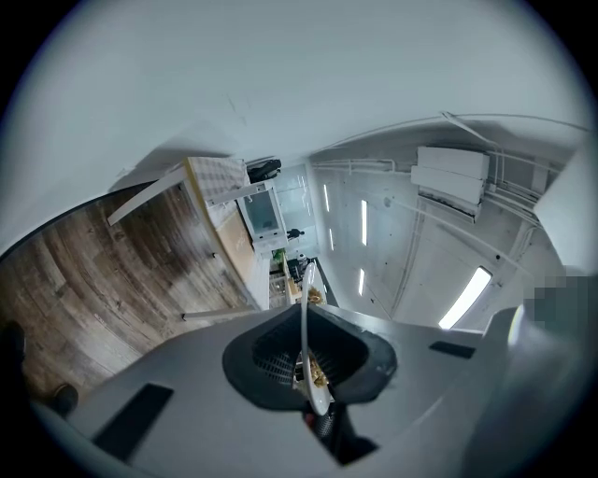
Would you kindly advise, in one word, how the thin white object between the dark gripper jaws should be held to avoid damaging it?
Gently
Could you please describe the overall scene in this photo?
This is a wide fisheye view, turned on its side, of an indoor room with pale walls, a wood-look floor and long bright ceiling lights. A table with a checked covering stands along one wall, with various items further back. Dark gripper jaws are at the bottom centre, around a thin white object.
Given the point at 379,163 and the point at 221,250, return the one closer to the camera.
point at 221,250
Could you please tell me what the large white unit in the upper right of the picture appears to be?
An air conditioning unit
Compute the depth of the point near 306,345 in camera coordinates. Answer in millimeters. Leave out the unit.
91
